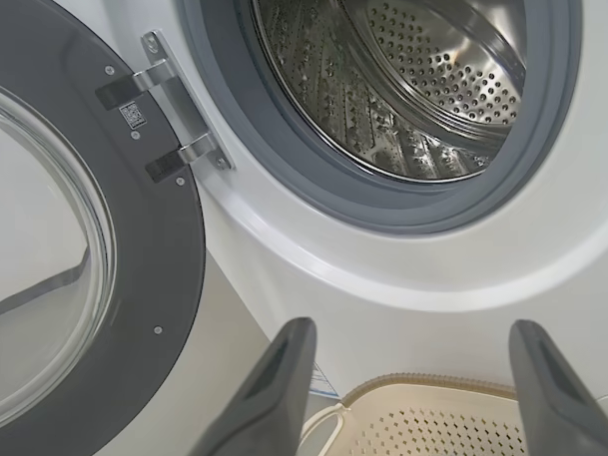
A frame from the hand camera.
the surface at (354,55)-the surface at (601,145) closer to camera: the surface at (601,145)
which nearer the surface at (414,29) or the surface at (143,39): the surface at (143,39)
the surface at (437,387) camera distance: 503 mm
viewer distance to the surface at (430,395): 513 mm
